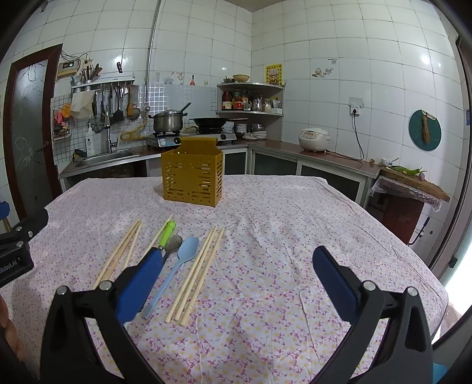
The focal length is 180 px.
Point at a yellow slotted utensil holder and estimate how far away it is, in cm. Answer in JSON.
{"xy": [193, 177], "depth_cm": 44.5}
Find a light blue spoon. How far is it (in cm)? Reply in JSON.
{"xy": [177, 266], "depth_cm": 26.2}
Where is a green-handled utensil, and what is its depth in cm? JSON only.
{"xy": [167, 233], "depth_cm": 32.4}
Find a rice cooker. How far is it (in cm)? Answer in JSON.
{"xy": [314, 139], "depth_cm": 133.3}
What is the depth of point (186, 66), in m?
1.487
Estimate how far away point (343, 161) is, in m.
1.149
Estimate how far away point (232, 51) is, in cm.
173.6
